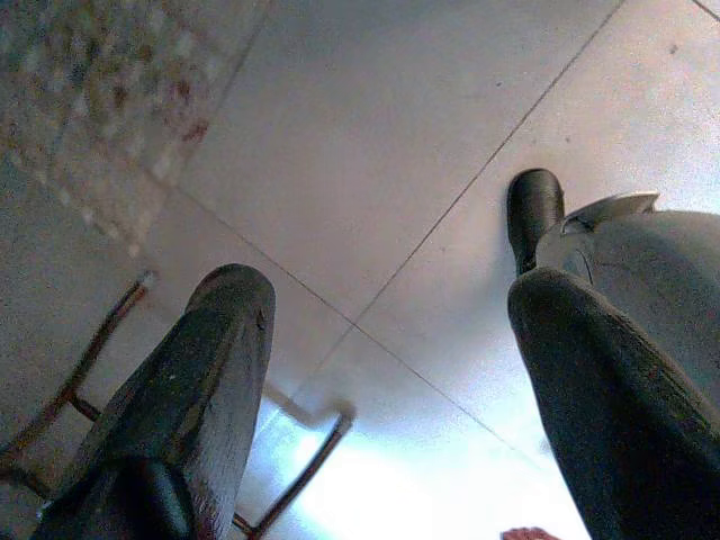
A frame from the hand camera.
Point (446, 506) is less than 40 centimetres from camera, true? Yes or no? no
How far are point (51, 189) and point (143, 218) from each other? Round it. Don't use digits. seventeen centimetres
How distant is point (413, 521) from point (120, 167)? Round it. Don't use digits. seventy-four centimetres
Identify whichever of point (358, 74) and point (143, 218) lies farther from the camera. point (143, 218)
